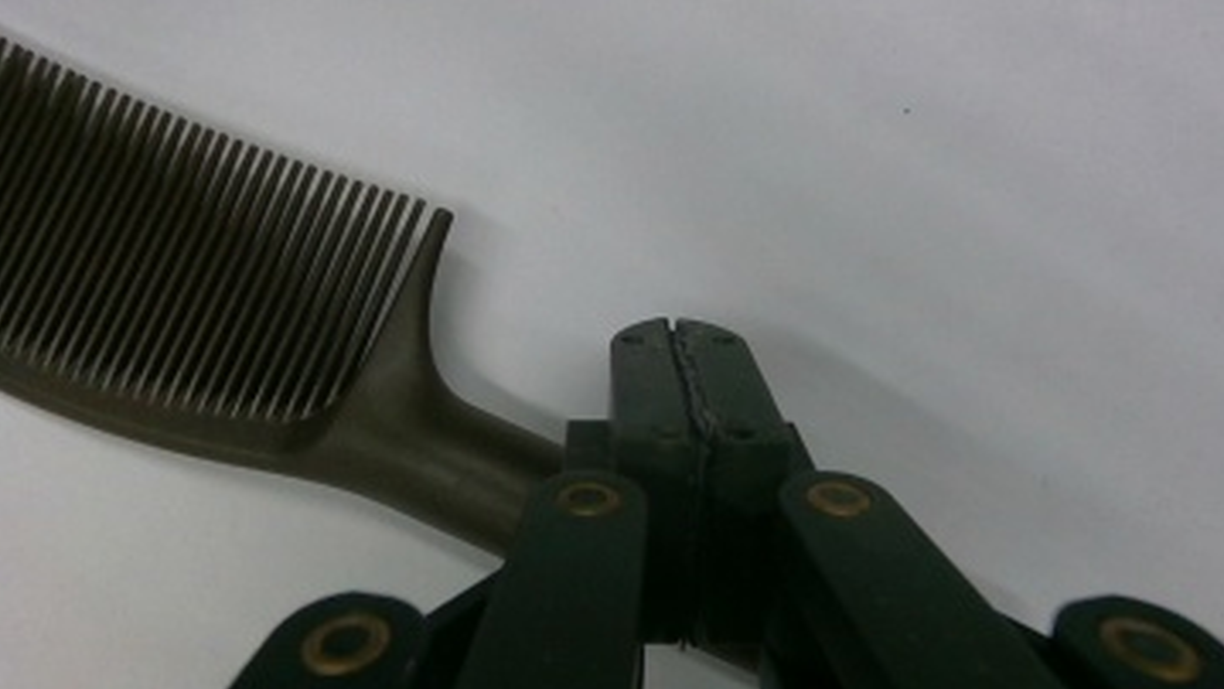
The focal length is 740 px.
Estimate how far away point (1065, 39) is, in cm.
13.0
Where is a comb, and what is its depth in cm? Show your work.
Pixel: (165, 277)
Opposite edges: (137, 438), (256, 147)
Size in pixels = √((256 - 137)² + (438 - 147)²) = 314 px
Real size ≈ 5.2 cm
Distance = focal length × real size / size in pixels = 740 × 5.2 / 314 = 12.3 cm
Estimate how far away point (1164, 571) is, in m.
0.122
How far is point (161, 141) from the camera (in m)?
0.126
